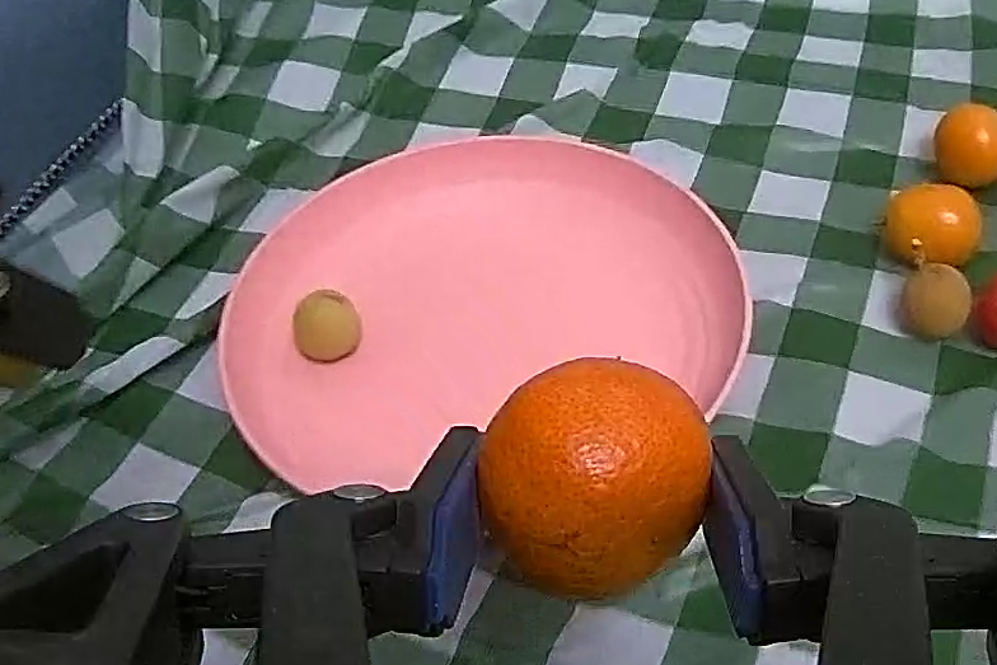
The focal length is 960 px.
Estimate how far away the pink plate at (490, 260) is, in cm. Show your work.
Physical span ≈ 19.7 cm
Edge pixels: (219, 363), (732, 242)
Apparent span = √((732 − 219)² + (363 − 242)²) = 527 px
Distance from the camera = focal length × physical span / apparent span = 960 × 19.7 / 527 = 35.9 cm
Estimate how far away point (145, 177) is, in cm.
39.4
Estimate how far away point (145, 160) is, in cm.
39.9
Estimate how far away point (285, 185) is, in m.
0.44
